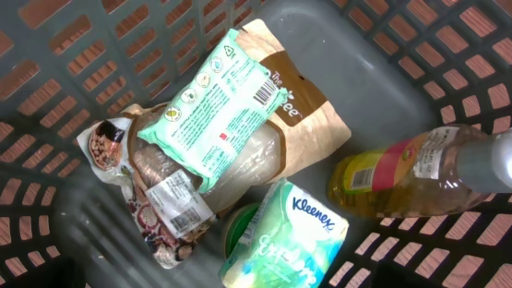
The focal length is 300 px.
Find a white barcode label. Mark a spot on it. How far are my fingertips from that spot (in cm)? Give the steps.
Where the fingertips would meet: at (219, 273), depth ≈ 9.5 cm
White barcode label: at (181, 208), depth ≈ 25.3 cm
Forward = object depth - fingertip depth = 25.3 - 9.5 = 15.8 cm
Right of the fingertips ≈ -3.4 cm
Down from the fingertips ≈ 0.1 cm
Total distance = √(forward² + right² + down²) = √(15.8² + (-3.4)² + 0.1²) = 16.2 cm
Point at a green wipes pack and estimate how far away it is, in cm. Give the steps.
Position in the image: (222, 106)
Edges: (188, 84), (248, 138)
Size in pixels = √((248 - 188)² + (138 - 84)²) = 81 px
Actual size ≈ 6.5 cm
Distance from the camera = focal length × actual size / size in pixels = 300 × 6.5 / 81 = 24.1 cm
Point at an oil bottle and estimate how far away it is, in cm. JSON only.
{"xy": [429, 176], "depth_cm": 17.4}
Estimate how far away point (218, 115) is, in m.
0.247
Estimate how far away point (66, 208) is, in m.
0.272
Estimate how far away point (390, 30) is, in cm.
28.6
